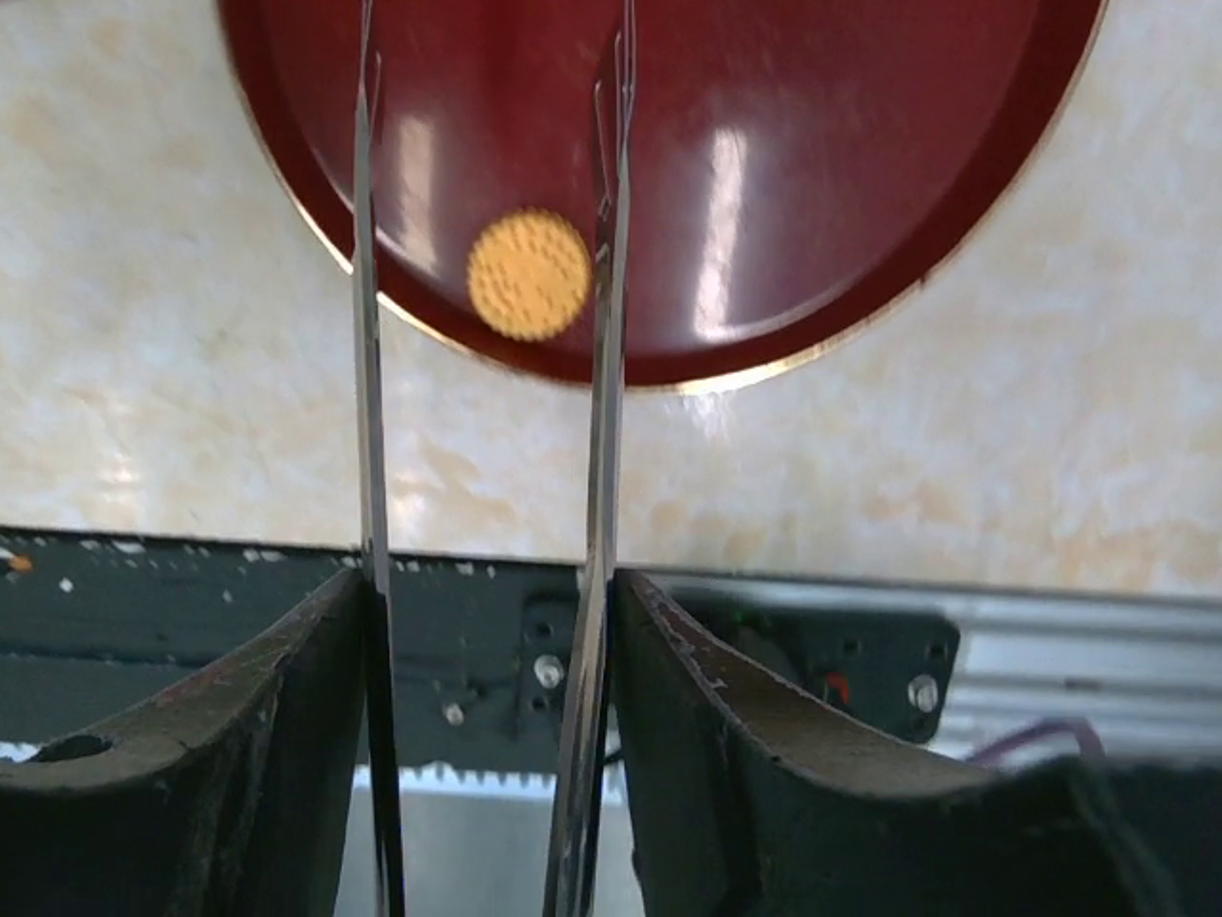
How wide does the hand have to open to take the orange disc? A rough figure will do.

5 centimeters

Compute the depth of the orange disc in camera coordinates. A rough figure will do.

32 centimeters

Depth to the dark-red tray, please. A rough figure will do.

32 centimeters

